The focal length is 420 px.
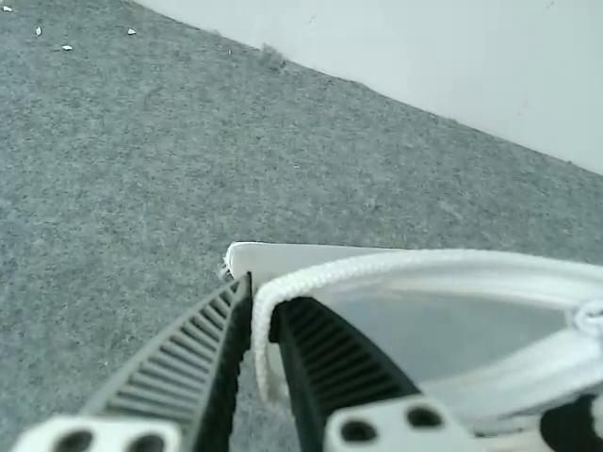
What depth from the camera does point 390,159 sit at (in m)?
0.36

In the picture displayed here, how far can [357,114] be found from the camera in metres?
0.39

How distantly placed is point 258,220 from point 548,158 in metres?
0.27

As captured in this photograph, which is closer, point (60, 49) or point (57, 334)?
point (57, 334)

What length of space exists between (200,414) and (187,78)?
1.182 feet

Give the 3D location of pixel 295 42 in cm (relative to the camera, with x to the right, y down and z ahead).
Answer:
(-0.5, -17.8, 41.0)

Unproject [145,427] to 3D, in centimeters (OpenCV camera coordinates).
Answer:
(-2.6, 3.4, 7.3)

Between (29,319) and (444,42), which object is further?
(444,42)

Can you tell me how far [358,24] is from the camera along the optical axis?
382 millimetres

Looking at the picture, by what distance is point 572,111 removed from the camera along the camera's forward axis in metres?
0.37

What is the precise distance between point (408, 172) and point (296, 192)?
99 mm

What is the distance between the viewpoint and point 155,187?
1.045 feet

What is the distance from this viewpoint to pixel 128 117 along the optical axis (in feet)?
1.16

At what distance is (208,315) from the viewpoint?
0.369 feet

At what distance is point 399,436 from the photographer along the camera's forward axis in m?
0.07

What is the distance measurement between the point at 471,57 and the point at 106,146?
0.31m
